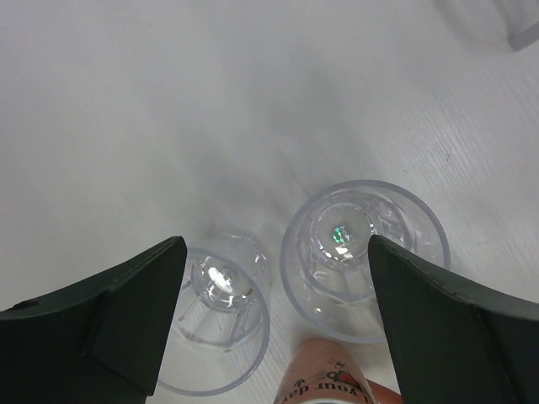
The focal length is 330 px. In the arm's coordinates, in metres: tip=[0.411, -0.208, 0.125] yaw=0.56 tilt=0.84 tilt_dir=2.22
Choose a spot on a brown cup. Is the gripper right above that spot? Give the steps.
Brown cup: at (322, 374)
Where the gripper would land: (291, 222)
Gap right in the image ≈ 0.023 m
Gap up in the image ≈ -0.086 m
Image right, in the arm's axes = (cos(yaw), sin(yaw)) = (cos(0.56), sin(0.56)) = (0.847, 0.531)
Image up, in the arm's axes = (-sin(yaw), cos(yaw)) = (-0.531, 0.847)
Move = gap right × image right + gap up × image up = 0.023 × (0.847, 0.531) + (-0.086) × (-0.531, 0.847) = (0.065, -0.061) m
New position = tip + move = (0.411, -0.208) + (0.065, -0.061) = (0.476, -0.269) m
Distance to move = √(0.065² + (-0.061)²) = 0.089 m
Lined up (within 0.02 m)? 0.089 ≥ 0.02, so no
